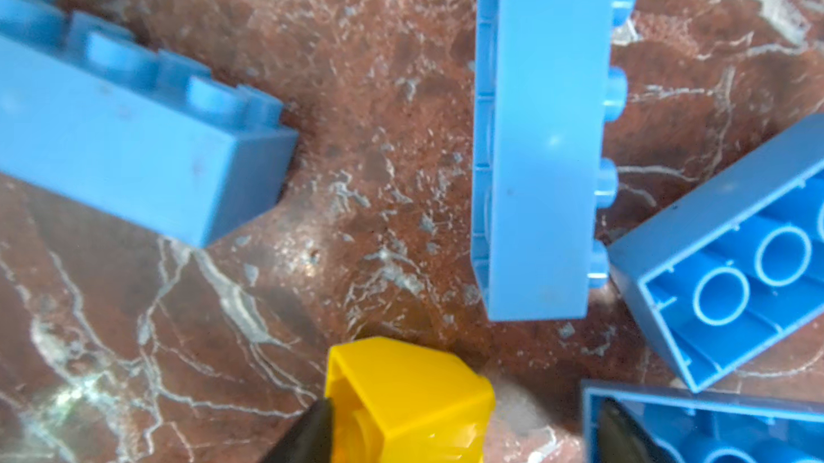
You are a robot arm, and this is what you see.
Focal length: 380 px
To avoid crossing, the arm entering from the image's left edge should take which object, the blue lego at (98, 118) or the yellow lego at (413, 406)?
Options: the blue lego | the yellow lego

the blue lego

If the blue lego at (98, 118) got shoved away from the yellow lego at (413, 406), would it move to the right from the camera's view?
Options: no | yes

no

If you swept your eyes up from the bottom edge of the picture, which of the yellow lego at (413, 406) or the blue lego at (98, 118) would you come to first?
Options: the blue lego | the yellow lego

the yellow lego

